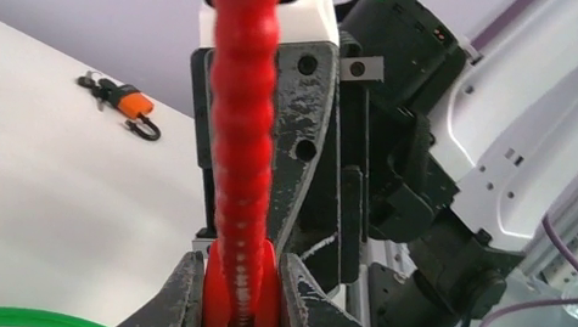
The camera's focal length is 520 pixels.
Input: If you measured from the camera, would pixel (x=494, y=283) or pixel (x=63, y=22) be closer?
Output: pixel (x=494, y=283)
Input: What's the depth of pixel (x=49, y=62) in this frame? (Unit: centimetres) Just the number.
Output: 66.6
Input: i need the depth for pixel (x=413, y=292)
(Unit: centimetres) Just the number.
Output: 49.4
Input: What's the straight distance from pixel (x=494, y=283) over to pixel (x=49, y=62)? (Unit: centimetres) Just the number.
Output: 57.9
